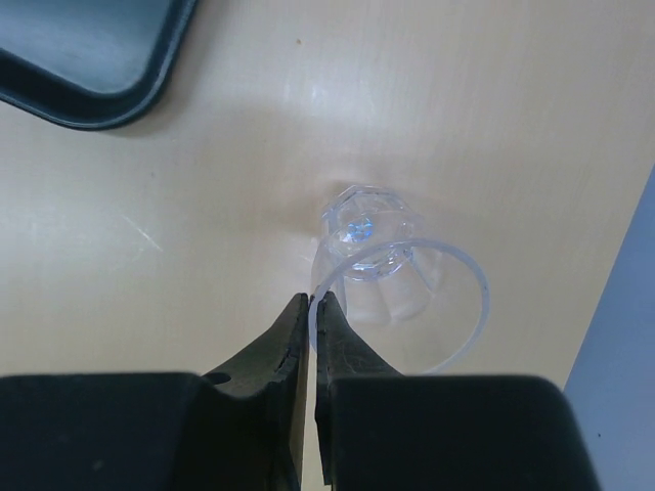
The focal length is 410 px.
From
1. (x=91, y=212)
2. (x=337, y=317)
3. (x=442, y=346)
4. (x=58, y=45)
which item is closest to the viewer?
(x=337, y=317)

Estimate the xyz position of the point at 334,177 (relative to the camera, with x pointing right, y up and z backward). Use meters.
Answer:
(0.003, 0.039, -0.222)

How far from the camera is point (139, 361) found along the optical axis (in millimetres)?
240

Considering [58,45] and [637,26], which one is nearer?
[58,45]

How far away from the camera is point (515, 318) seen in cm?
26.5

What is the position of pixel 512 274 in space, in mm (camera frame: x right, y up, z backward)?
(116, -17, -255)

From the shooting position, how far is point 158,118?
20.1cm

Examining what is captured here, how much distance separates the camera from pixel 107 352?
0.236 metres

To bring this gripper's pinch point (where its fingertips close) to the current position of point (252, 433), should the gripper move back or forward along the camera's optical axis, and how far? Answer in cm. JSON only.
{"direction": "back", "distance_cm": 9.8}

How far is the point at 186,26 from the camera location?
0.559 ft

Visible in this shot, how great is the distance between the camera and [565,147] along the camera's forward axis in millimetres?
234

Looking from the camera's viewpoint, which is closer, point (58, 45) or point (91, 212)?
point (58, 45)

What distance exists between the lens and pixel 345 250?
0.738ft

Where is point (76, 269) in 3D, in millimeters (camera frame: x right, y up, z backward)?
(-138, -11, -219)

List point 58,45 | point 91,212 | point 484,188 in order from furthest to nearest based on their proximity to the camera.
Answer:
point 484,188 → point 91,212 → point 58,45

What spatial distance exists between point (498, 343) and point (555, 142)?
0.131m

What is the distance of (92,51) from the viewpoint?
0.615 ft

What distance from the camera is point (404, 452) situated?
0.099 feet

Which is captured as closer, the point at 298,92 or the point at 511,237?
the point at 298,92

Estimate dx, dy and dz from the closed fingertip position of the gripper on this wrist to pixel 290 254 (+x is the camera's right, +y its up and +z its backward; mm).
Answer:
(-17, 16, -83)

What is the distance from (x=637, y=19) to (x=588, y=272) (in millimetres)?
147

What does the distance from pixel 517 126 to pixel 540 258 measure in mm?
85

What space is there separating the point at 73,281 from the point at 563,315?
30.3cm

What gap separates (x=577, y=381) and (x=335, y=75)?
0.268 meters

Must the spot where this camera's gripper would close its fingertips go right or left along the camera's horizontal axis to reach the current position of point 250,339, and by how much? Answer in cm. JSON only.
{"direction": "left", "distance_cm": 4.3}

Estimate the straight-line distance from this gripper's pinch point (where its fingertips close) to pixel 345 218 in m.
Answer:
0.086
